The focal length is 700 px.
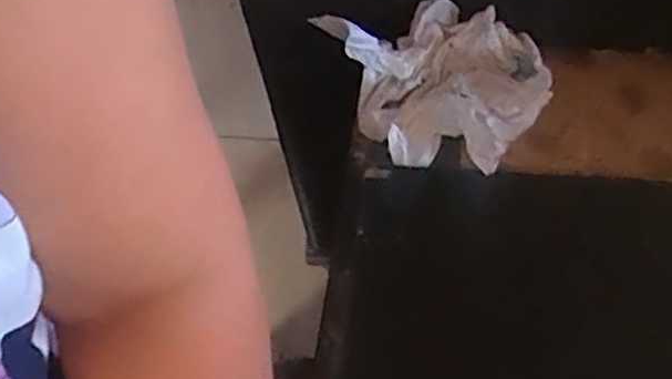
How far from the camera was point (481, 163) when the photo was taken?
645mm

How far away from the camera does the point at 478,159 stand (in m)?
0.645

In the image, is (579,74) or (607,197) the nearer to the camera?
(607,197)

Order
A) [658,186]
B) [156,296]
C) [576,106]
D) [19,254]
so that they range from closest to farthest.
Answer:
[19,254] → [156,296] → [658,186] → [576,106]

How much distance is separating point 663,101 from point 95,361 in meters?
0.597

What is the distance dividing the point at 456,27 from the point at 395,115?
0.121m

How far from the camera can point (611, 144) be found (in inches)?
26.32

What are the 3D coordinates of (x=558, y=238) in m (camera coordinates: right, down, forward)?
(0.203, 0.045, 0.633)

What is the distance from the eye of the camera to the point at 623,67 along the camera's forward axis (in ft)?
2.357

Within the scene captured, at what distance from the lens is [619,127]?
0.681m

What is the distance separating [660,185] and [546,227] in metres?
0.110

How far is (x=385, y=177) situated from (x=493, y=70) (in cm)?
16.5

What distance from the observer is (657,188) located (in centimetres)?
63.2

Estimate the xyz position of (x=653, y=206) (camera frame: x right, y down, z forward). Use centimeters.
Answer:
(28.7, 1.5, 62.6)

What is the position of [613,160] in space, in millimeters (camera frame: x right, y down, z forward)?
(261, -28, 652)

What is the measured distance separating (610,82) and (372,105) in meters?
0.246

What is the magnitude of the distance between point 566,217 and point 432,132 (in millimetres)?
146

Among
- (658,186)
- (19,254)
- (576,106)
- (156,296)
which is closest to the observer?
(19,254)

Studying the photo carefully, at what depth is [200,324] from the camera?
0.998 ft

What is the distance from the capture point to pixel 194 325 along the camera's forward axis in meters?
0.303

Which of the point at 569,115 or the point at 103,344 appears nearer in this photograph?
the point at 103,344

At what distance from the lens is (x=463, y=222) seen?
643 mm

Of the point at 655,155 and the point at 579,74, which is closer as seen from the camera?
the point at 655,155
